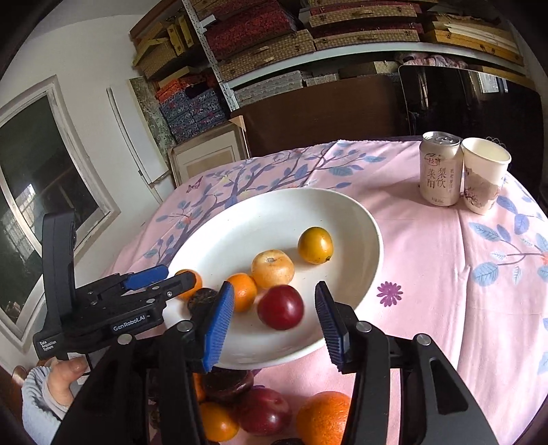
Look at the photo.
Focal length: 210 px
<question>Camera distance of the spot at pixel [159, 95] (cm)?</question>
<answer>115.2 centimeters</answer>
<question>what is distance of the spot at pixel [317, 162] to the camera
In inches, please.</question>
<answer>16.1 inches</answer>
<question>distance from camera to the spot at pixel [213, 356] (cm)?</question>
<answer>7.1 centimeters</answer>
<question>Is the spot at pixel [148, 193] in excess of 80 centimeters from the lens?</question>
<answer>Yes</answer>
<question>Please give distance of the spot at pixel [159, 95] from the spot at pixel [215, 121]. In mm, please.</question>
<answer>565 millimeters</answer>
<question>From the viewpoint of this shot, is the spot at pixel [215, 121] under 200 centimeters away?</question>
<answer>Yes</answer>
